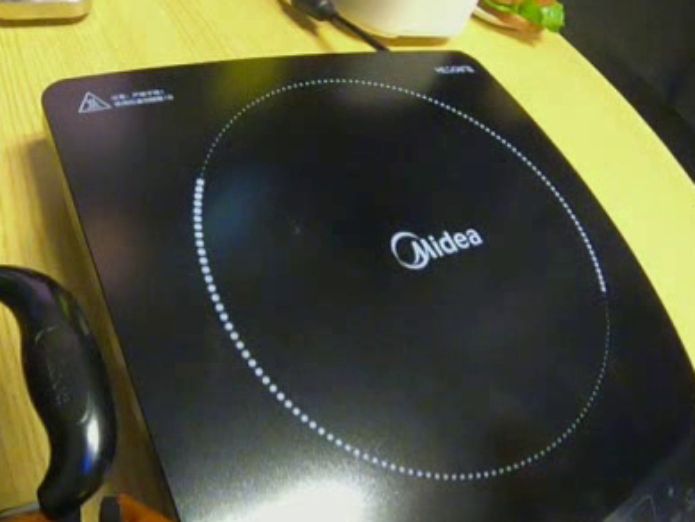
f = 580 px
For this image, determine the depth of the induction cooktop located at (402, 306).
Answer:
about 21.2 cm
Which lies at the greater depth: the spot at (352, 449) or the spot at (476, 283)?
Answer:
the spot at (476, 283)
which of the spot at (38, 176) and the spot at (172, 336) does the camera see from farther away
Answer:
the spot at (38, 176)
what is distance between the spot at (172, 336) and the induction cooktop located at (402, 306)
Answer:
about 8.6 cm
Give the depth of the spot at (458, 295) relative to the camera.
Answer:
about 22.6 cm
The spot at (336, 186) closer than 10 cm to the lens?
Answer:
no
